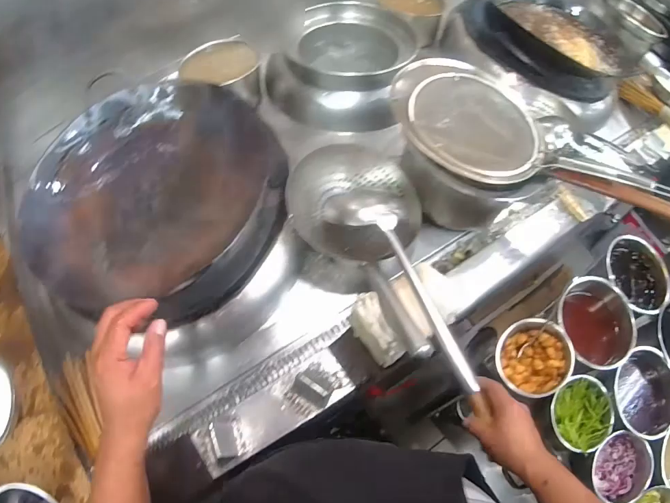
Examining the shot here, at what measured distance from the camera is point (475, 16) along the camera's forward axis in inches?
37.69

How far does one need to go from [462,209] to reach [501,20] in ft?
1.909

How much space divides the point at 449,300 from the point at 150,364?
459mm

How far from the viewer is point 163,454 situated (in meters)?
0.561

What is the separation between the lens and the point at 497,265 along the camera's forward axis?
27.49 inches

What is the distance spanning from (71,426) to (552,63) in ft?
4.281

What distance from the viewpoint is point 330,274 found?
763mm

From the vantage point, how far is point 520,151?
699 mm

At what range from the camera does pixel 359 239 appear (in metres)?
0.759

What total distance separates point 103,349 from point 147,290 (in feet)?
0.744

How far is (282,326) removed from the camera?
0.726m

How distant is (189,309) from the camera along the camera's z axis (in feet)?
1.981

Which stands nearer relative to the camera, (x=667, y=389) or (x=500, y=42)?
(x=667, y=389)

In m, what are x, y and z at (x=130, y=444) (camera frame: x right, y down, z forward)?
(-0.192, 0.169, 0.324)

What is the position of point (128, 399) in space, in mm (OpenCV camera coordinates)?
(-186, 125, 324)

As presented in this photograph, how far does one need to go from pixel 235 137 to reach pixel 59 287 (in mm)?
370

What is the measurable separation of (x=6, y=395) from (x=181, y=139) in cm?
53.3

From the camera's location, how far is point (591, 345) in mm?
646

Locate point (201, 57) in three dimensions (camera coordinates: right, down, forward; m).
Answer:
(-0.317, -0.456, 0.882)
